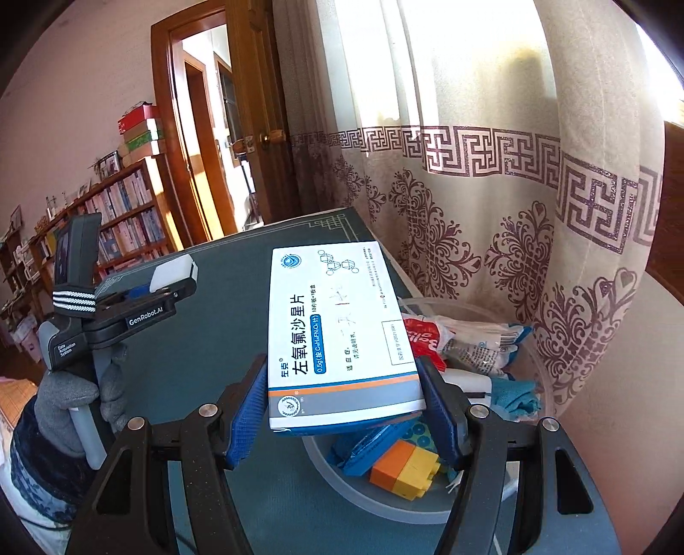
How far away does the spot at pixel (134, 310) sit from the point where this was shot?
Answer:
Approximately 15 cm.
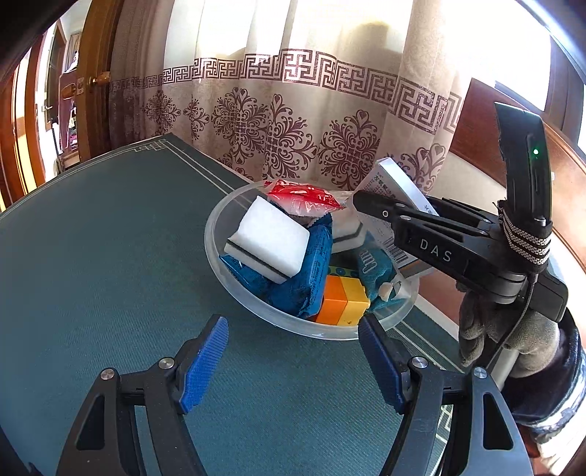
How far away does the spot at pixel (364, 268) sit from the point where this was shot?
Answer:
Approximately 20 cm.
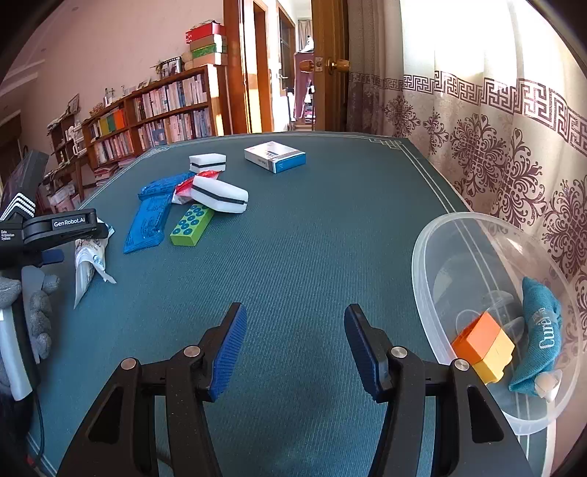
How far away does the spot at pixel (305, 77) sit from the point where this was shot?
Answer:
Approximately 211 cm.
